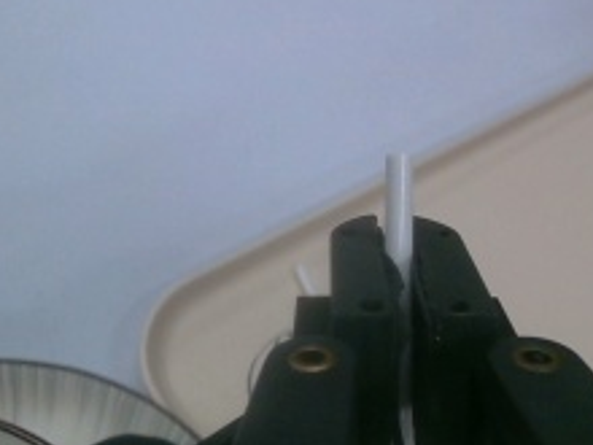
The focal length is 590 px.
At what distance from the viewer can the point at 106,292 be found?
9.37 inches

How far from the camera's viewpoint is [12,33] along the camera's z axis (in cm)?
31.6

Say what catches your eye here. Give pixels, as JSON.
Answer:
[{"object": "white chopstick", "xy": [397, 192]}]

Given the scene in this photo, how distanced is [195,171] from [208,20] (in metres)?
0.118

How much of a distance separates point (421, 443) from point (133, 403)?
0.125 m

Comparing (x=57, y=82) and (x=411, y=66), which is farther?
(x=411, y=66)

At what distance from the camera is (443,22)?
393 mm

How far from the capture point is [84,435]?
190 millimetres

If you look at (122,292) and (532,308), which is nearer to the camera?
(122,292)

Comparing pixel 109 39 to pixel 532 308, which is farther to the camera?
pixel 109 39

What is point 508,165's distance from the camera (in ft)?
1.035

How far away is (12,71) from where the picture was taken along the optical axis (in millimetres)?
300

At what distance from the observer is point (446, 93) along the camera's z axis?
1.147 ft

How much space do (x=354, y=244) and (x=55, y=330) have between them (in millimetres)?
164

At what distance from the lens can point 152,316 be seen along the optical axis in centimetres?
22.0

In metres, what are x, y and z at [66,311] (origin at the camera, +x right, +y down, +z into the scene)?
(-0.088, 0.034, 0.230)

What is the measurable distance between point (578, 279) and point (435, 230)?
206 mm

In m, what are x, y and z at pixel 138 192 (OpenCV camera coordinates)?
(-0.070, -0.013, 0.269)
